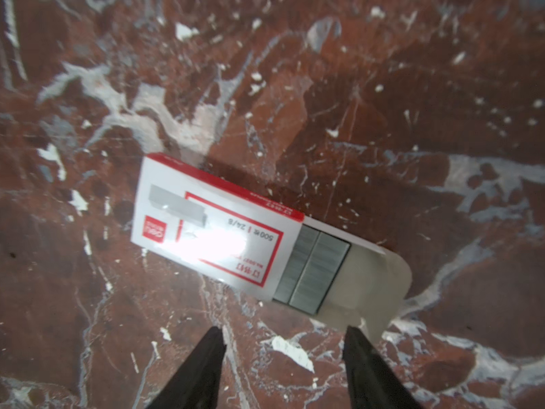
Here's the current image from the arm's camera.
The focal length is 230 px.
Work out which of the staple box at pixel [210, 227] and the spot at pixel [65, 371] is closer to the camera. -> The closer one is the staple box at pixel [210, 227].
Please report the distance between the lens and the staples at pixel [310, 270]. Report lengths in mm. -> The staples at pixel [310, 270] sits about 98 mm away.
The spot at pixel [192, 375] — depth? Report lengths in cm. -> About 6.9 cm.
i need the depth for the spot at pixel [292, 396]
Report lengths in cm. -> Roughly 13.0 cm.
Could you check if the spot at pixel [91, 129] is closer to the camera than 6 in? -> Yes
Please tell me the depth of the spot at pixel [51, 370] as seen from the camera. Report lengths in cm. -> Approximately 16.7 cm.
